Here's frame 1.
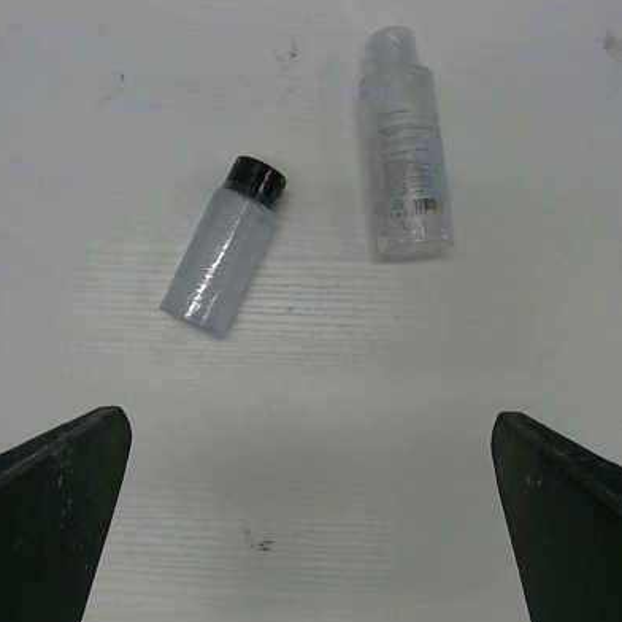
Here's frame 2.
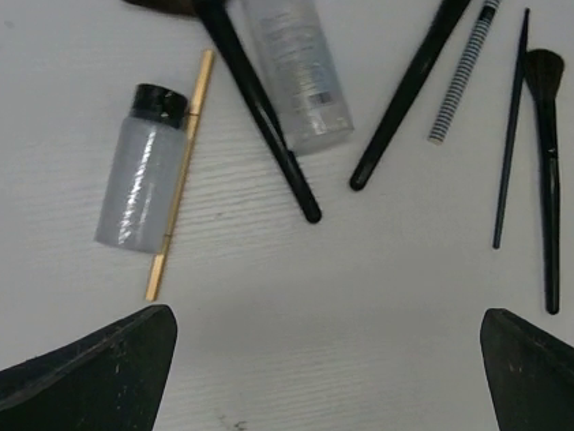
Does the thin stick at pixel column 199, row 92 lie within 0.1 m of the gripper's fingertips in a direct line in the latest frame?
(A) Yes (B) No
(B)
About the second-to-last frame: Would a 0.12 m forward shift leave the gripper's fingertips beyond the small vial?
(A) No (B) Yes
(A)
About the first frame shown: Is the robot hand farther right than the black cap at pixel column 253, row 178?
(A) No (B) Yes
(B)
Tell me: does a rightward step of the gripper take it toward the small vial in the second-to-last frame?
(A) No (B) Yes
(A)
